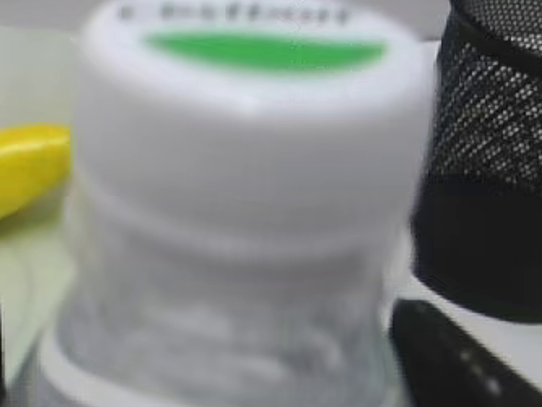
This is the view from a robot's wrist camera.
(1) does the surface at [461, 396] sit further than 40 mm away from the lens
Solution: yep
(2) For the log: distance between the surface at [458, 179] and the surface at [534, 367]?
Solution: 66 mm
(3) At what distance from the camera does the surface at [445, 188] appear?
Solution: 289 mm
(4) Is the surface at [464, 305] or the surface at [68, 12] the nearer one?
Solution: the surface at [464, 305]
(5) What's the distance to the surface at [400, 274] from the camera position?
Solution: 306 mm
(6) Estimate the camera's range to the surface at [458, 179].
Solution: 283 mm
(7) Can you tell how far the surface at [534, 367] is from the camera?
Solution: 282 mm
